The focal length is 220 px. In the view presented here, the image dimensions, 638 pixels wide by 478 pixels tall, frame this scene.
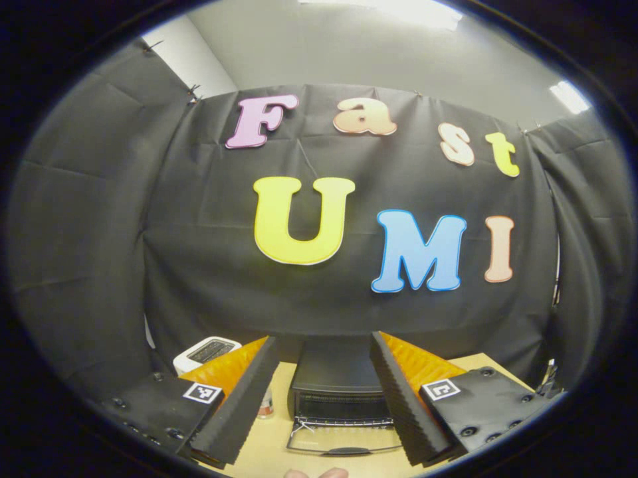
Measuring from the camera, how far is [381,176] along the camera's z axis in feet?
2.286

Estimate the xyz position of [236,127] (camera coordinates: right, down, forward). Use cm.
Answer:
(-34.9, -54.2, 74.6)

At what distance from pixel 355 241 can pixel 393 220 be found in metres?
0.156

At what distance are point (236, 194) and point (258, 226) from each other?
163mm

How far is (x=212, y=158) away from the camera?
732mm

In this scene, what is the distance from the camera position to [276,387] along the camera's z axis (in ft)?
1.766

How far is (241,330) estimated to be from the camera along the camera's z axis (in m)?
0.715

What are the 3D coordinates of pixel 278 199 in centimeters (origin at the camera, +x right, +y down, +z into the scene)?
(-13.9, -15.3, 70.4)

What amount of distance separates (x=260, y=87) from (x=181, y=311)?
1.227 meters

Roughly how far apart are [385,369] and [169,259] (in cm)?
91.1

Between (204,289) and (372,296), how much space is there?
0.630 metres

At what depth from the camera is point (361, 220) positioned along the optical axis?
695mm

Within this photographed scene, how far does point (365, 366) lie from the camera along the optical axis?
1.418 ft

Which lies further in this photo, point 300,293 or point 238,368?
point 300,293

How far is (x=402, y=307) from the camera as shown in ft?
2.243

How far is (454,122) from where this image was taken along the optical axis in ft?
2.213

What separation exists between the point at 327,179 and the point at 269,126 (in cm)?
37.8

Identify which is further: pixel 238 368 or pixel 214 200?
pixel 214 200

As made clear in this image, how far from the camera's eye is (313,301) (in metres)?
0.701

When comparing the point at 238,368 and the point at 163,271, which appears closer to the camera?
the point at 238,368

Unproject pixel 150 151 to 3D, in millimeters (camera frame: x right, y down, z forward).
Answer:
(-759, -460, 655)
